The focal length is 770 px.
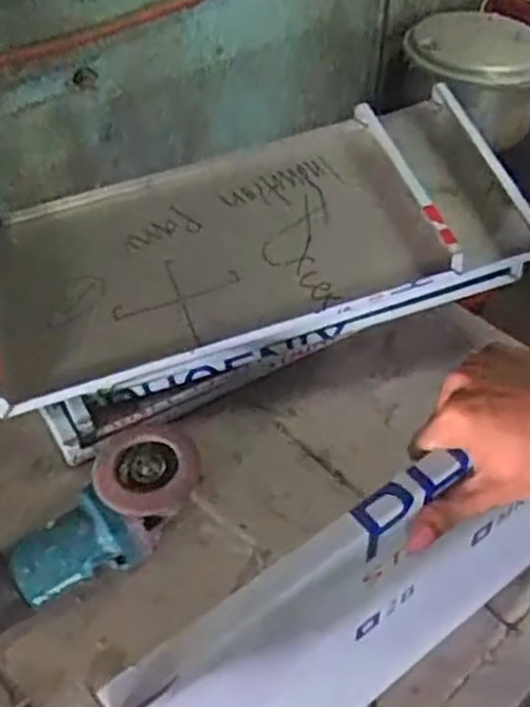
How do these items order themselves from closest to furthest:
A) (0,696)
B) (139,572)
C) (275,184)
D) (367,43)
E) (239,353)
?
(0,696), (139,572), (239,353), (275,184), (367,43)

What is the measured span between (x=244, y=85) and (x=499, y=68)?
1.565ft

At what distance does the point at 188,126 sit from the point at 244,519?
92.3 centimetres

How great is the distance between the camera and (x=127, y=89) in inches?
53.60

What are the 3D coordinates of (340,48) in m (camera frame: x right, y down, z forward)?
(0.145, -0.588, 1.492)

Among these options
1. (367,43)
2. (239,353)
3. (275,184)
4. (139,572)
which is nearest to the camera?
(139,572)

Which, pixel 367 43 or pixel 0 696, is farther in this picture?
pixel 367 43

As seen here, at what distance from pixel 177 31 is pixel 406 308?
2.464 feet

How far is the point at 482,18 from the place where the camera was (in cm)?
152.3

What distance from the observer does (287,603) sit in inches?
15.99

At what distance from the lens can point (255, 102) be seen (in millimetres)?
1487

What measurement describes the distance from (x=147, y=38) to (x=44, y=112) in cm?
21.4

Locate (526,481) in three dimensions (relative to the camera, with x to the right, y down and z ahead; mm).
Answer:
(145, 71, 422)

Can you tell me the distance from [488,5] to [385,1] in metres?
0.340

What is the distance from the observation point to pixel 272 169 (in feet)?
3.215

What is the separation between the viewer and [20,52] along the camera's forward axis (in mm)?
1222

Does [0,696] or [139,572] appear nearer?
[0,696]

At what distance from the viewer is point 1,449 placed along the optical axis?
82.0 cm

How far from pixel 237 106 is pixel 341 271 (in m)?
0.774

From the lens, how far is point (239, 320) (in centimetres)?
82.1

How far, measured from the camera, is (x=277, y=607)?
1.326 ft

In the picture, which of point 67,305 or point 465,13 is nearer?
point 67,305

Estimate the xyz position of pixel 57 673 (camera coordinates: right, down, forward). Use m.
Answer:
(-0.170, 0.262, 0.632)
